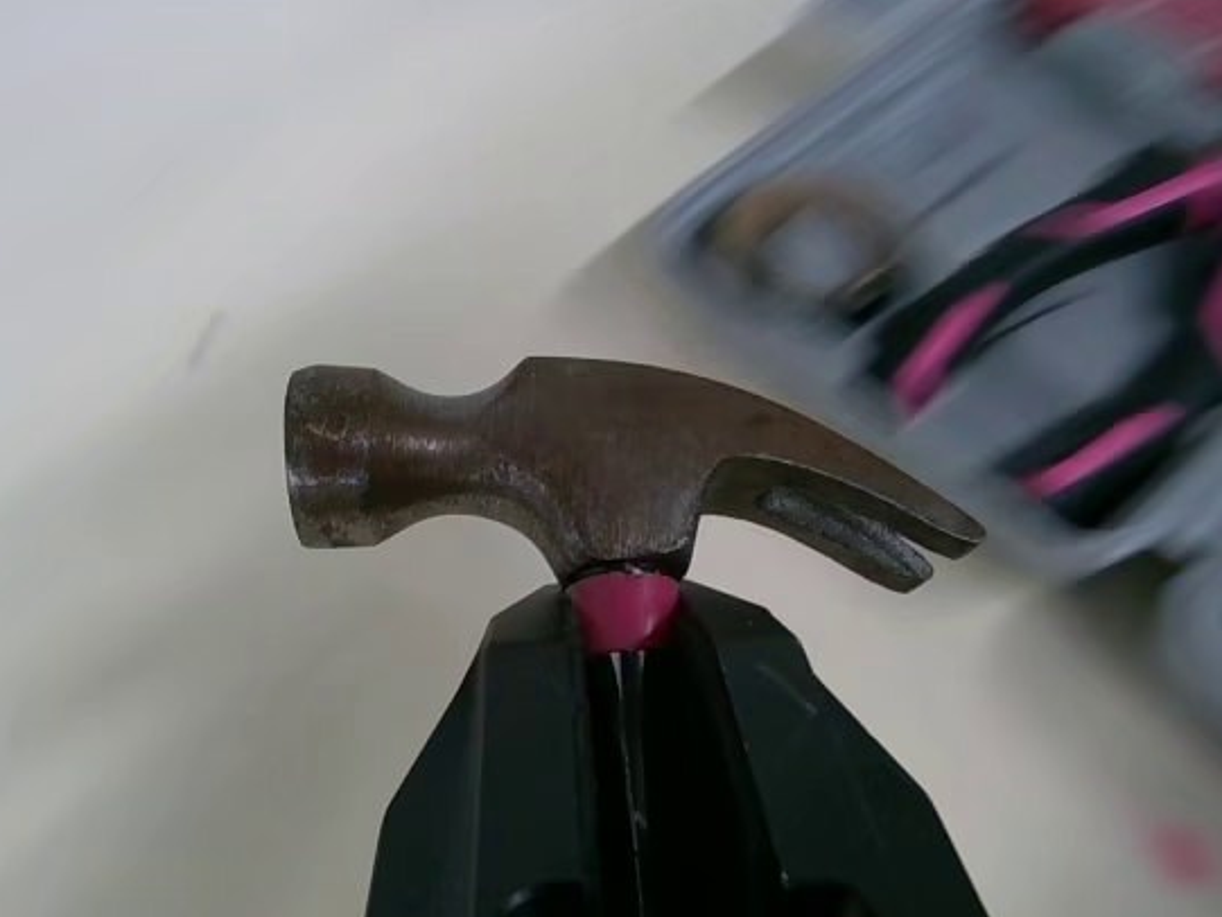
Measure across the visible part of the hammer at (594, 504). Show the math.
True size ≈ 7.4 cm
Edges: (288, 488), (979, 526)
Apparent size = sqrt((979 - 288)^2 + (526 - 488)^2) = 692 px
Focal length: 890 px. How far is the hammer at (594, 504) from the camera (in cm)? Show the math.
Depth = focal length * true size / apparent size = 890 * 7.4 / 692 = 9.5 cm
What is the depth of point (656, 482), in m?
0.091
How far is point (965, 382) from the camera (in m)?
0.183
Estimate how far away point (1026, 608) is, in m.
0.172
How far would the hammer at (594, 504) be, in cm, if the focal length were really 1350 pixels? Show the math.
Depth = focal length * true size / apparent size = 1350 * 7.4 / 692 = 14.4 cm
